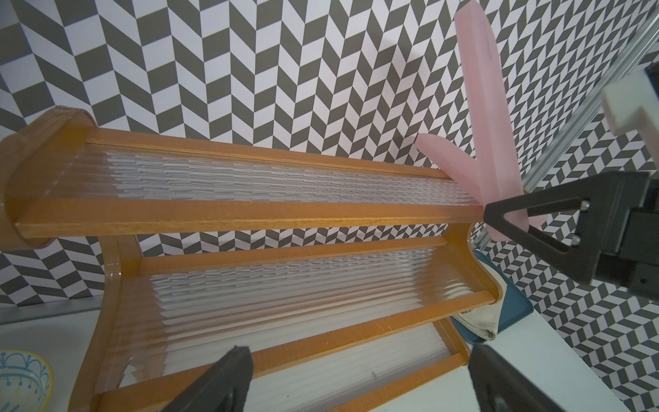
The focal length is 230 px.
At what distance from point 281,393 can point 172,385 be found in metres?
0.186

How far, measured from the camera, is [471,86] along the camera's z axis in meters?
0.250

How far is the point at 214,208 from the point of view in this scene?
0.474 feet

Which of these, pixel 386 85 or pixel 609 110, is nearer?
pixel 609 110

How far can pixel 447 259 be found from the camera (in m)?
0.405

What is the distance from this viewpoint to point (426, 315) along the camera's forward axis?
1.002 ft

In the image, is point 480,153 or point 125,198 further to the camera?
point 480,153

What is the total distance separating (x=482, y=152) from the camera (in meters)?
0.251

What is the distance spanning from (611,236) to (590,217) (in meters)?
0.016

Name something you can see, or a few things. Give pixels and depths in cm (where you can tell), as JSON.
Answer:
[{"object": "patterned bowl", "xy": [21, 378]}, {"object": "orange-framed shelf", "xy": [249, 213], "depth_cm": 15.2}]

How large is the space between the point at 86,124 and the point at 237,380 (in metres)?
0.195

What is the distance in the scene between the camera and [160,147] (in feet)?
0.580

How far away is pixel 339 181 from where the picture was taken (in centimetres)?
22.7

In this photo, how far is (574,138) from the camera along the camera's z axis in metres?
0.578

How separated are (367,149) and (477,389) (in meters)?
0.346

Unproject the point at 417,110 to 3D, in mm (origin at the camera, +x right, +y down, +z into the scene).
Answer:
(117, -165, 377)

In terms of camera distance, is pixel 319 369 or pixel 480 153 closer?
pixel 480 153

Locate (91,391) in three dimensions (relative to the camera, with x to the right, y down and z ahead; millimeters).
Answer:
(-174, 110, 157)
